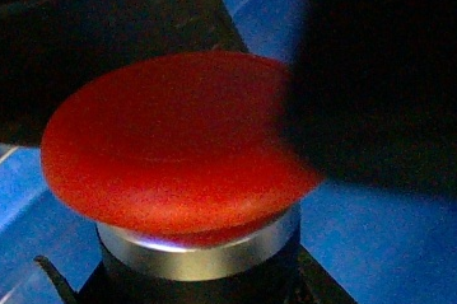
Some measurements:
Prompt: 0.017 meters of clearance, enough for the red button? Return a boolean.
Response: False

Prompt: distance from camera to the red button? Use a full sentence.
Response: The red button lies at roughly 0.062 meters from the camera.

